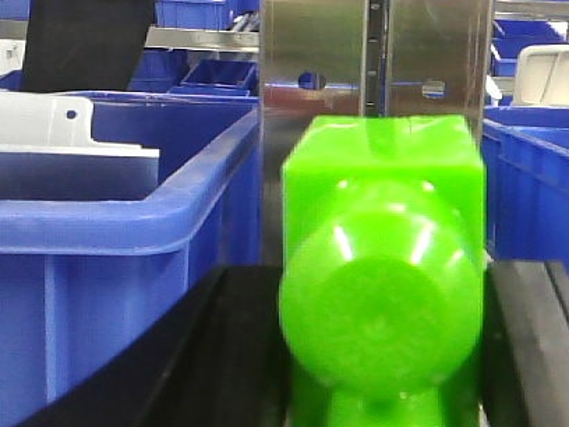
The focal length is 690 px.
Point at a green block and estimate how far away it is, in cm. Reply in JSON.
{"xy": [384, 193], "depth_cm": 9.6}
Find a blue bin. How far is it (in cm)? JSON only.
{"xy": [52, 283], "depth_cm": 21.8}
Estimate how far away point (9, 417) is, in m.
0.235
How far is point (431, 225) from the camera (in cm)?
9.2
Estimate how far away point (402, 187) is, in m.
0.099
